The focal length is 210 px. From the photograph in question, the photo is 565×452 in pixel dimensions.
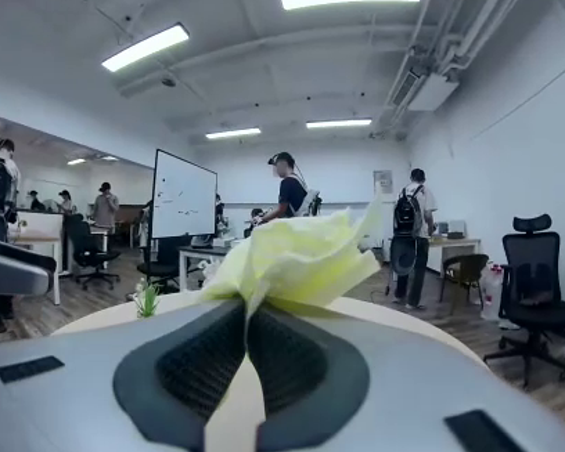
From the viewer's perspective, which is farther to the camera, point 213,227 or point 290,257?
point 213,227

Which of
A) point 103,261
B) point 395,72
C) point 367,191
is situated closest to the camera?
point 103,261

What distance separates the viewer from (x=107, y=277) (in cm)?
273.4

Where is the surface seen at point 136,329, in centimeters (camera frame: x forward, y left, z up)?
(6.2, 5.1, -4.0)

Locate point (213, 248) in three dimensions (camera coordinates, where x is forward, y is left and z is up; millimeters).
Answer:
(2068, 689, -238)

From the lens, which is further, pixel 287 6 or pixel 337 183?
pixel 337 183

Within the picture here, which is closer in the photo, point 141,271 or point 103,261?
point 141,271

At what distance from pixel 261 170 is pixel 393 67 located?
3668 millimetres

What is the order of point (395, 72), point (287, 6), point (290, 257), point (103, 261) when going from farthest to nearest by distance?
1. point (395, 72)
2. point (103, 261)
3. point (287, 6)
4. point (290, 257)

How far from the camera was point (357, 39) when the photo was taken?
226.1cm

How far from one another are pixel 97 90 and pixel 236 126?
3250mm

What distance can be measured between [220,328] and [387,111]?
16.431ft

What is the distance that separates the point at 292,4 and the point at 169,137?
4562 millimetres

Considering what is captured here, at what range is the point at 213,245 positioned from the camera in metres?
2.233

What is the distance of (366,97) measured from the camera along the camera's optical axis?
374.1 centimetres

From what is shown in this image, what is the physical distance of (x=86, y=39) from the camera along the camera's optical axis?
149.6cm

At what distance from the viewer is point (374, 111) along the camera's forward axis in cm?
404.8

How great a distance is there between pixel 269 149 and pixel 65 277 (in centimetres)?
513.2

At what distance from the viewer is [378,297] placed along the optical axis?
2999 mm

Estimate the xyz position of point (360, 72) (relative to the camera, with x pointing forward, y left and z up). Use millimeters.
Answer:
(3043, -1467, 2600)

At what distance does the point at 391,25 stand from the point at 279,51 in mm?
1609

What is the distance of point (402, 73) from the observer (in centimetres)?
257.3

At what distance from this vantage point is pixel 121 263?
3702mm
